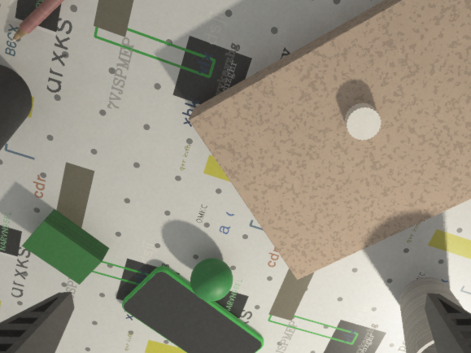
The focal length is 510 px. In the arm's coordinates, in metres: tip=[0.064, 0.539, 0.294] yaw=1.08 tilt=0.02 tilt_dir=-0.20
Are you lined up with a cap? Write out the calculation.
Cap: at (363, 121)
Where the gripper would land: (269, 82)
Error right in the image ≈ 0.072 m
Error up in the image ≈ -0.027 m
Image right, in the arm's axes = (cos(yaw), sin(yaw)) = (cos(1.08), sin(1.08)) = (0.471, 0.882)
Image up, in the arm's axes = (-sin(yaw), cos(yaw)) = (-0.882, 0.471)
Move = error right × image right + error up × image up = 0.072 × (0.471, 0.882) + (-0.027) × (-0.882, 0.471) = (0.058, 0.051) m
Target = tip + move = (0.064, 0.539) + (0.058, 0.051) = (0.122, 0.590) m
Distance to move = √(0.058² + 0.051²) = 0.077 m
Lined up (within 0.02 m)? 0.077 ≥ 0.02, so no
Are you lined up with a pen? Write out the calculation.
Pen: at (45, 8)
Where the gripper would land: (269, 82)
Error right in the image ≈ -0.169 m
Error up in the image ≈ 0.049 m
Image right, in the arm's axes = (cos(yaw), sin(yaw)) = (cos(1.08), sin(1.08)) = (0.471, 0.882)
Image up, in the arm's axes = (-sin(yaw), cos(yaw)) = (-0.882, 0.471)
Move = error right × image right + error up × image up = -0.169 × (0.471, 0.882) + 0.049 × (-0.882, 0.471) = (-0.123, -0.126) m
Target = tip + move = (0.064, 0.539) + (-0.123, -0.126) = (-0.059, 0.413) m
Distance to move = √((-0.123)² + (-0.126)²) = 0.176 m
Lined up (within 0.02 m)? 0.176 ≥ 0.02, so no
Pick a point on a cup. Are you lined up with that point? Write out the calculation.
Cup: at (420, 323)
Where the gripper would land: (269, 82)
Error right in the image ≈ 0.133 m
Error up in the image ≈ -0.204 m
Image right, in the arm's axes = (cos(yaw), sin(yaw)) = (cos(1.08), sin(1.08)) = (0.471, 0.882)
Image up, in the arm's axes = (-sin(yaw), cos(yaw)) = (-0.882, 0.471)
Move = error right × image right + error up × image up = 0.133 × (0.471, 0.882) + (-0.204) × (-0.882, 0.471) = (0.243, 0.021) m
Target = tip + move = (0.064, 0.539) + (0.243, 0.021) = (0.307, 0.560) m
Distance to move = √(0.243² + 0.021²) = 0.244 m
Lined up (within 0.02 m)? 0.244 ≥ 0.02, so no
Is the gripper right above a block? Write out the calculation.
Block: at (66, 246)
Where the gripper would land: (269, 82)
Error right in the image ≈ -0.183 m
Error up in the image ≈ -0.154 m
Image right, in the arm's axes = (cos(yaw), sin(yaw)) = (cos(1.08), sin(1.08)) = (0.471, 0.882)
Image up, in the arm's axes = (-sin(yaw), cos(yaw)) = (-0.882, 0.471)
Move = error right × image right + error up × image up = -0.183 × (0.471, 0.882) + (-0.154) × (-0.882, 0.471) = (0.050, -0.234) m
Target = tip + move = (0.064, 0.539) + (0.050, -0.234) = (0.114, 0.305) m
Distance to move = √(0.050² + (-0.234)²) = 0.239 m
Lined up (within 0.02 m)? 0.239 ≥ 0.02, so no
